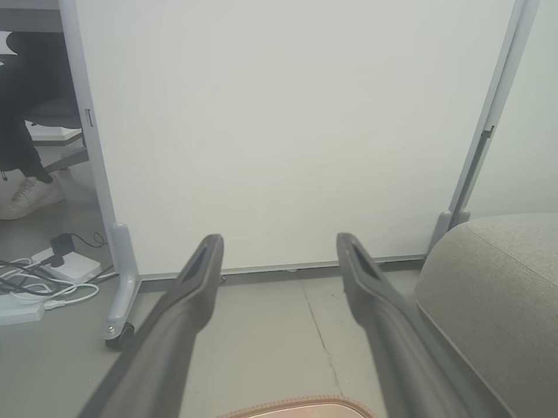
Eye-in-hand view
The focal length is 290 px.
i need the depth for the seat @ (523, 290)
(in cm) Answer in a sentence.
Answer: As far as I can tell, the seat @ (523, 290) is 42.6 centimeters from the camera.
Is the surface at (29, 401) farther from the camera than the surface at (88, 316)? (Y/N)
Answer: N
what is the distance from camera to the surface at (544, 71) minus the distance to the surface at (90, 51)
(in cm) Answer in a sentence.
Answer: Along the optical axis, the surface at (544, 71) is offset behind the surface at (90, 51) by 21.6 centimeters.
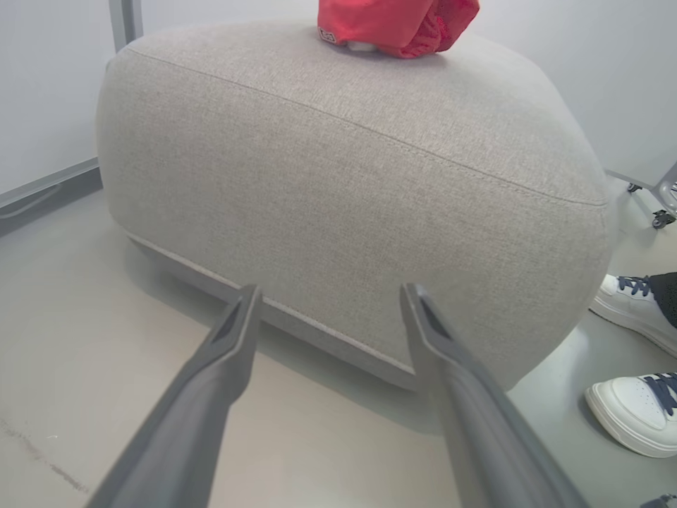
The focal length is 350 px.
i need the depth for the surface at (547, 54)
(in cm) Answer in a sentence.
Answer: As far as I can tell, the surface at (547, 54) is 101.1 centimeters from the camera.
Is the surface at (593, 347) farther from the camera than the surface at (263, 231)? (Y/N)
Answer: Y
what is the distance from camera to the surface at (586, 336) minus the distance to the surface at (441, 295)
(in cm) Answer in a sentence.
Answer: Along the optical axis, the surface at (586, 336) is offset behind the surface at (441, 295) by 33.7 centimeters.
